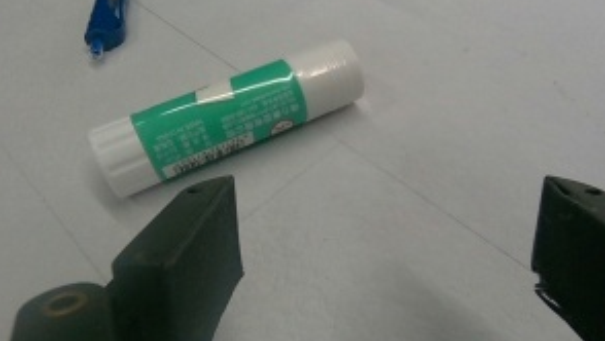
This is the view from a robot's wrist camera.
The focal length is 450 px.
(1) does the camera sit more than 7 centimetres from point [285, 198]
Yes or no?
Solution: yes
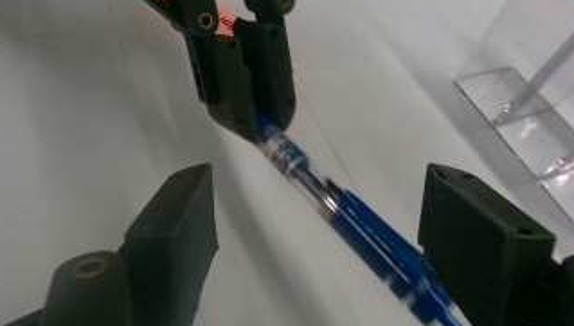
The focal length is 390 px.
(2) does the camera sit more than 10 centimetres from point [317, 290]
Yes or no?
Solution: yes
